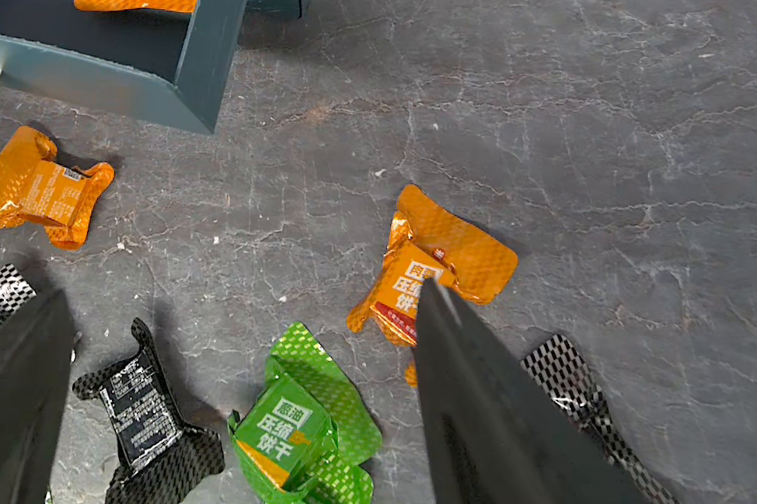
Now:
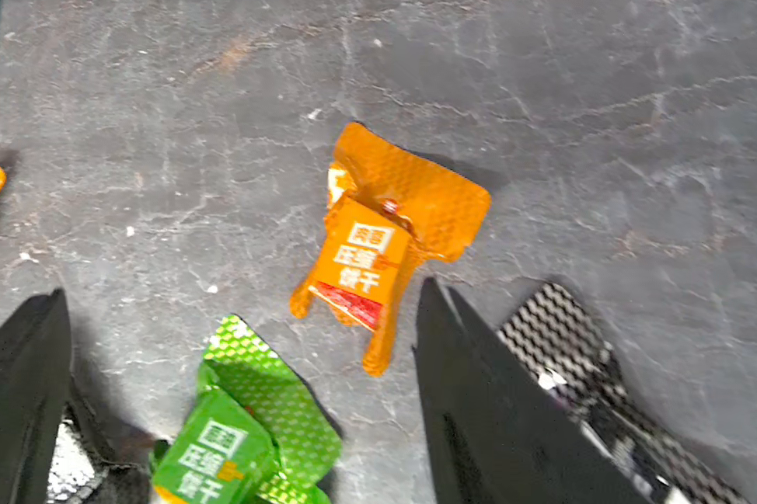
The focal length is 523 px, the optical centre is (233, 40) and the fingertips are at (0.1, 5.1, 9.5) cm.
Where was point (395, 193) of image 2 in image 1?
[443, 244]
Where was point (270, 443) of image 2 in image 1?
[329, 423]
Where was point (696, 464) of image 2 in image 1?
[660, 488]
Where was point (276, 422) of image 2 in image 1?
[333, 410]
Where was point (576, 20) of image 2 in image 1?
[590, 138]
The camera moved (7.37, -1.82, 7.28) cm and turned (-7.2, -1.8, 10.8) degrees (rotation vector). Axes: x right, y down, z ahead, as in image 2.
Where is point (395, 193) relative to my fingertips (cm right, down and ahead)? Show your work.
In image 1: (443, 244)
Lens distortion: small
With the camera's turn undone = (443, 244) rotated by (7.2, 1.8, -10.8) degrees = (482, 131)
Shift in x = 482 - 395 = 87 px
Pixels from centre = 482 - 233 = 249 px
Depth = (focal length * move right - pixels from centre * move ahead) / shift = (523 * 7.37 - 249 * 7.28) / 87 = (3854.51 - 1812.72) / 87 = 2041.79 / 87 = 23.5 cm
Right of the camera ≈ 7.3 cm
Down from the camera ≈ 6.4 cm
From the fingertips = (right, down, depth) - fingertips = (7.3, 6.4, 23.5) - (0.1, 5.1, 9.5) = (7.2, 1.3, 14.0) cm
Between the fingers? no
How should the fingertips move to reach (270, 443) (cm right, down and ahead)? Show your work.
In image 1: (329, 423)
Lens distortion: small
With the camera's turn undone = (329, 423) rotated by (7.2, 1.8, -10.8) degrees = (398, 309)
Shift in y = 309 - 443 = -134 px
Pixels from centre = 309 - 40 = 269 px
Depth = (focal length * move down - pixels from centre * move ahead) / shift = (523 * (-1.82) - 269 * 7.28) / (-134) = (-951.86 - 1958.32) / (-134) = -2910.18 / (-134) = 21.7 cm
Right of the camera ≈ 1.5 cm
Down from the camera ≈ 15.6 cm
From the fingertips = (right, down, depth) - fingertips = (1.5, 15.6, 21.7) - (0.1, 5.1, 9.5) = (1.4, 10.5, 12.2) cm
Between the fingers? no
